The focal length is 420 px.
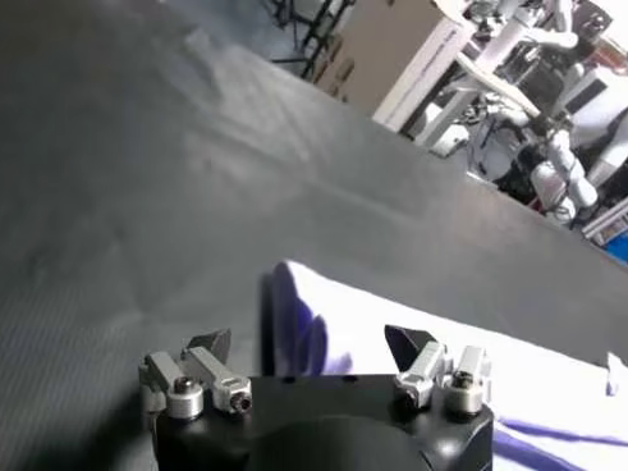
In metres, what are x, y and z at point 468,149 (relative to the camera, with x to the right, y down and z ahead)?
(1.281, -0.716, 3.543)

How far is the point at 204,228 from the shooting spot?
0.945 ft

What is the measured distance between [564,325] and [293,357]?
1.295ft

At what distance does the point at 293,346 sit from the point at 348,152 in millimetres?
279

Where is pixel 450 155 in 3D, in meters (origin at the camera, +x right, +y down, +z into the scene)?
(0.992, -0.580, 3.099)

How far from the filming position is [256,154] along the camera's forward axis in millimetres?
381

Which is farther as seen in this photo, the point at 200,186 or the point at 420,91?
the point at 420,91

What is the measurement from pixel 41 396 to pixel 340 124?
1.401 feet

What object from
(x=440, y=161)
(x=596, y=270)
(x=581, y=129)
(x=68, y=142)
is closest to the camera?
(x=68, y=142)

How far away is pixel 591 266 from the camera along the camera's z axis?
27.56 inches

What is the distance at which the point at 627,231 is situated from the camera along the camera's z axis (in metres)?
3.558

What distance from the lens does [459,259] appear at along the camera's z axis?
46.7cm

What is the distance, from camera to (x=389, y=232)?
0.421m

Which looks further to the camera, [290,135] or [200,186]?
[290,135]

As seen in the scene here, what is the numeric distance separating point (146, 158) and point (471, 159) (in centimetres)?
344.9

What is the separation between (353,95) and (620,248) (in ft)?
10.160

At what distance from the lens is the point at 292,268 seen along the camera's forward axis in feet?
0.951

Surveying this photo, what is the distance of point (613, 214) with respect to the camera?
3.569m

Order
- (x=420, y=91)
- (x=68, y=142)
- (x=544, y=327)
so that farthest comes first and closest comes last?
(x=420, y=91)
(x=544, y=327)
(x=68, y=142)

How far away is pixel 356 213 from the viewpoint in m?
0.411

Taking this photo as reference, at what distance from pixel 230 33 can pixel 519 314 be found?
2595mm

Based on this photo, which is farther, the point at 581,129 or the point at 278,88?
the point at 581,129

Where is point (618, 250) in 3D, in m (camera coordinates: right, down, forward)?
(2.450, 0.118, 3.473)
